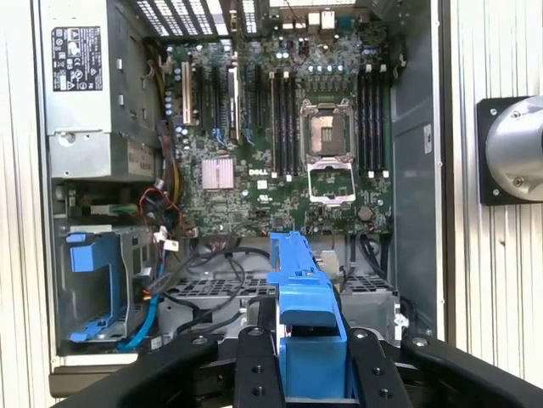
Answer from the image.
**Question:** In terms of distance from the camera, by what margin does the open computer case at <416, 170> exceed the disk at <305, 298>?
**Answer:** 298 millimetres

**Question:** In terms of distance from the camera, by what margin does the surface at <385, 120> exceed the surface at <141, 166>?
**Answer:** 68 millimetres

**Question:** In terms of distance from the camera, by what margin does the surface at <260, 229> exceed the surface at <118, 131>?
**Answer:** 142 millimetres

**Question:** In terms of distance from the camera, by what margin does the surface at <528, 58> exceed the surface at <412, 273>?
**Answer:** 88 millimetres

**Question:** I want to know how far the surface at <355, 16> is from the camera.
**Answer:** 477 millimetres

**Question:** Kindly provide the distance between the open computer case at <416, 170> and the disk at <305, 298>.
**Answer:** 352 millimetres

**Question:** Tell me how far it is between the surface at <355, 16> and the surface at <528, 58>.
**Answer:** 286 millimetres

